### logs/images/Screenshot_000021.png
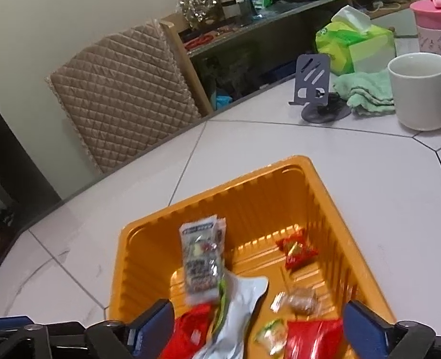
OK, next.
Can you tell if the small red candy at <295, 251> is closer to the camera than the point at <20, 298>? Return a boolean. true
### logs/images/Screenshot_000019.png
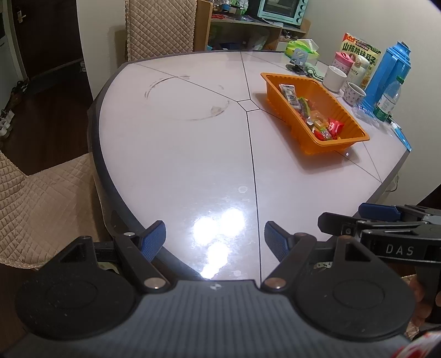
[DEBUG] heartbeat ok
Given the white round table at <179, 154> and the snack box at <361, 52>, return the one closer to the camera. the white round table
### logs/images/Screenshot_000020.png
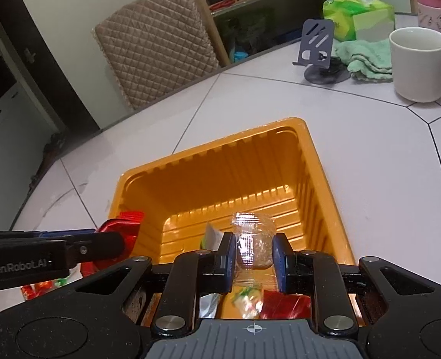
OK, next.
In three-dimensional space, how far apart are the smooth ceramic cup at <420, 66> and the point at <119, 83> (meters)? 1.110 m
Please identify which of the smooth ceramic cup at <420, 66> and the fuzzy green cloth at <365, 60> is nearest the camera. the smooth ceramic cup
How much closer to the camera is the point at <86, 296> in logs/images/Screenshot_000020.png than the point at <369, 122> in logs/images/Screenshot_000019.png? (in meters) 0.527 m
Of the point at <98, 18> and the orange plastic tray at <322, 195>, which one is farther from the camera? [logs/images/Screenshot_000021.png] the point at <98, 18>
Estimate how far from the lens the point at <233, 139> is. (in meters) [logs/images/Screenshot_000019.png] 0.423 m
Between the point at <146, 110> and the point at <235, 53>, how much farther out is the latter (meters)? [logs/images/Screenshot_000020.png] 0.481 m
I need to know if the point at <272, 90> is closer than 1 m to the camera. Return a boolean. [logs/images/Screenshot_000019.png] true
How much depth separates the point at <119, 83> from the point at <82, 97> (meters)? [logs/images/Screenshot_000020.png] 0.255 m
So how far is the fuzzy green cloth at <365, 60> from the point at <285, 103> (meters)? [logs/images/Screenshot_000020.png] 0.144 m
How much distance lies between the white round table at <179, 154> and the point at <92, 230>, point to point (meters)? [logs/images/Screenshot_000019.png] 0.446 m
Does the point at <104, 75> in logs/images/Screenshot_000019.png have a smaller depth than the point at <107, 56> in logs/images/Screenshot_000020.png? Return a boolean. false
